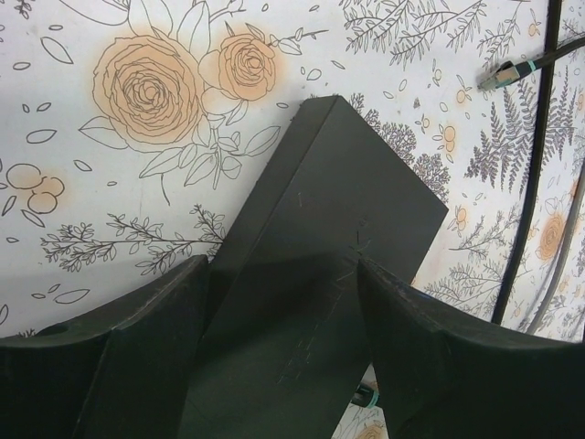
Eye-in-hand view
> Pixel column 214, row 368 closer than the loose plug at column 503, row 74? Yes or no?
yes
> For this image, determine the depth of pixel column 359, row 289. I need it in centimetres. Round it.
Maybe 15 centimetres.
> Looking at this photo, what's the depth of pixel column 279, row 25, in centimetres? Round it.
I'd estimate 15 centimetres.
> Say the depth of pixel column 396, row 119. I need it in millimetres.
The depth is 198 millimetres.
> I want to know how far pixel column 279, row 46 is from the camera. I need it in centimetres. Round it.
The depth is 15 centimetres.
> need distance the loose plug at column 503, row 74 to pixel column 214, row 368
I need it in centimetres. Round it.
The distance is about 24 centimetres.
